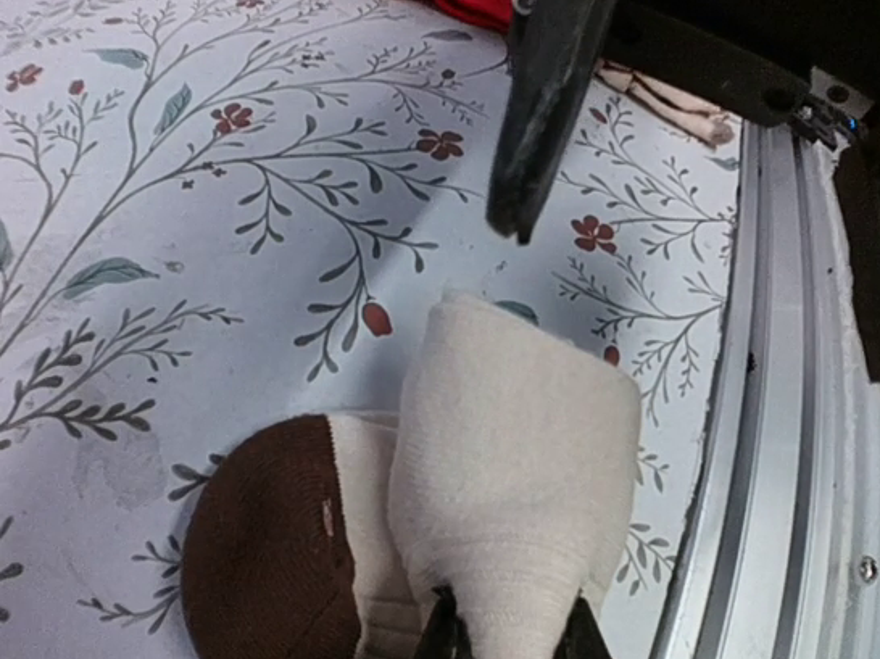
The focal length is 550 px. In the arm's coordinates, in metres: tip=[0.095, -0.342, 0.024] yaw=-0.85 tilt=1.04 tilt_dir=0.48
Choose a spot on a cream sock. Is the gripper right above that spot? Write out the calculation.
Cream sock: pixel (518, 439)
Spot straight below the gripper: (512, 621)
Gap right in the picture ≈ -0.006 m
Gap up in the picture ≈ 0.031 m
Picture right, in the arm's axes = (cos(yaw), sin(yaw)) = (cos(-0.85), sin(-0.85)) = (0.660, -0.751)
Picture up, in the arm's axes = (-sin(yaw), cos(yaw)) = (0.751, 0.660)
Move = gap right · picture right + gap up · picture up = -0.006 · (0.660, -0.751) + 0.031 · (0.751, 0.660) = (0.019, 0.025) m
Target = tip + move = (0.095, -0.342) + (0.019, 0.025) = (0.114, -0.317) m
Length of the move = √(0.019² + 0.025²) = 0.031 m
Lined up (within 0.02 m)? 0.031 ≥ 0.02, so no
